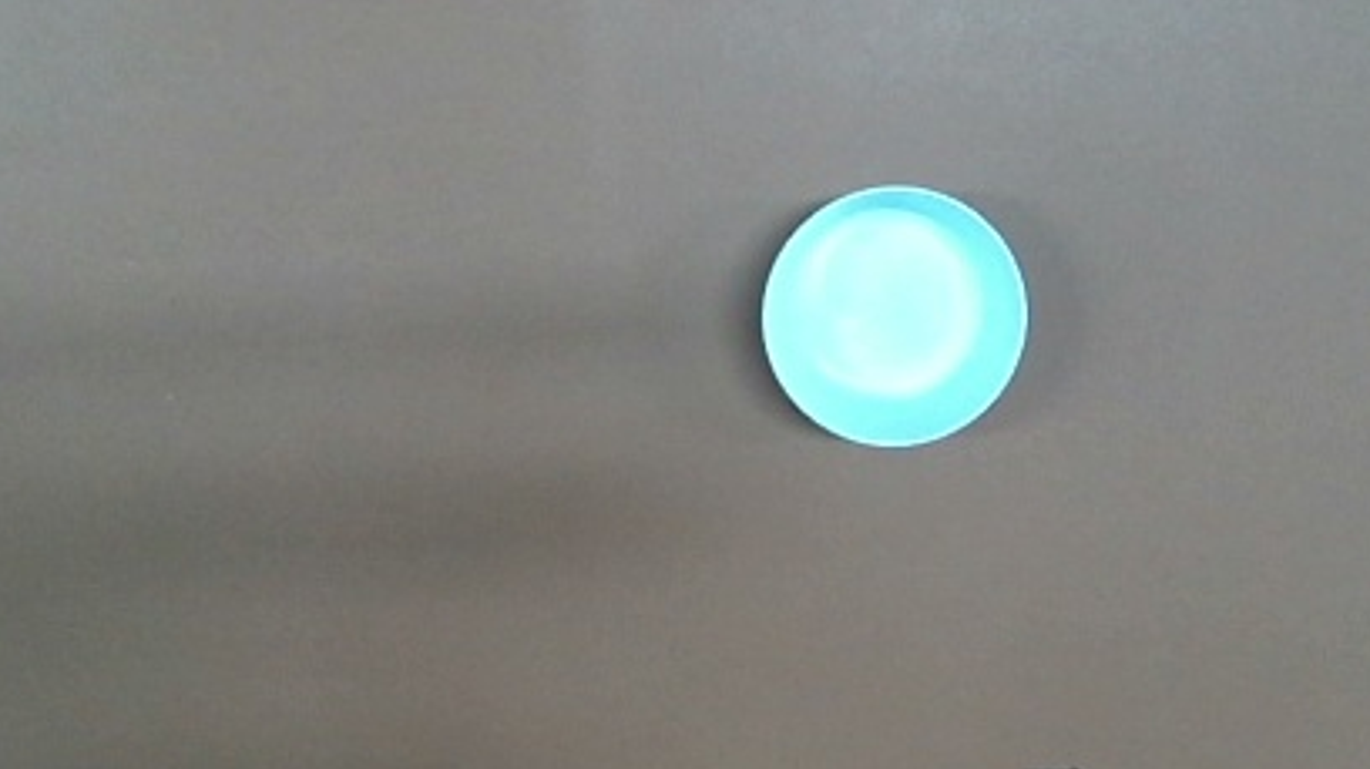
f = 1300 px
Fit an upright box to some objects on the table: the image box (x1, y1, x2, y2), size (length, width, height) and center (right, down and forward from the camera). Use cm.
1. light blue round cup: [762, 185, 1028, 447], [12.0, 11.8, 2.8], [9.9, -3.4, 62.0] cm

